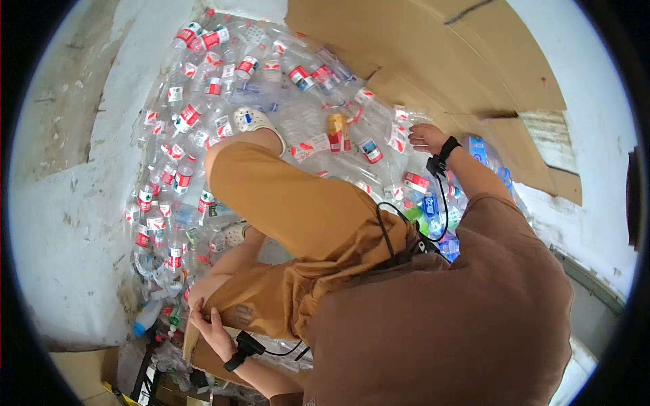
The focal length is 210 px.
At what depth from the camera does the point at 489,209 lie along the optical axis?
0.206m

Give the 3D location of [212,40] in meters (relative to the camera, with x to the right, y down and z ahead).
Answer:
(-0.370, -0.513, 0.449)

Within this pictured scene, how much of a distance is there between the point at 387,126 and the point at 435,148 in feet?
1.131

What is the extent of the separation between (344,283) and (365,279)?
0.041 m

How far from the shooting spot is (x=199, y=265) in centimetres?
75.3

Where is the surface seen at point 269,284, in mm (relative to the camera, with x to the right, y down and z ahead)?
(-130, 195, 434)

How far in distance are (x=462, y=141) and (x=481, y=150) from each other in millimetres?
111

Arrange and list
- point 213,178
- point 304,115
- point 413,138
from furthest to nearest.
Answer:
point 304,115, point 413,138, point 213,178

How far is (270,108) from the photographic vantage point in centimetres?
66.7

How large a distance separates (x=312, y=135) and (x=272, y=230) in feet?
1.578

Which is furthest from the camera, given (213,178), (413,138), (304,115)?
(304,115)

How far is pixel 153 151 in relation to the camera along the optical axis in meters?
0.551

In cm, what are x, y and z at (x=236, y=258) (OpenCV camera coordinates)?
(-27.0, 18.2, 56.9)

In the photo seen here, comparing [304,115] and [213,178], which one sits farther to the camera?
[304,115]

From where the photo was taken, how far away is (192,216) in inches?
27.67

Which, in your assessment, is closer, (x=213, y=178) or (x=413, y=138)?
(x=213, y=178)

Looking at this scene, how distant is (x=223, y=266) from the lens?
51.3 centimetres

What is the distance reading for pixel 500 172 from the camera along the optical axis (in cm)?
65.8

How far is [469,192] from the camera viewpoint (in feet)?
1.089

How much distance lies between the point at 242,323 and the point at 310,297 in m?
0.191

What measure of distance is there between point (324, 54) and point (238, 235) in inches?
28.51

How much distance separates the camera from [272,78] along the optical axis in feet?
1.860
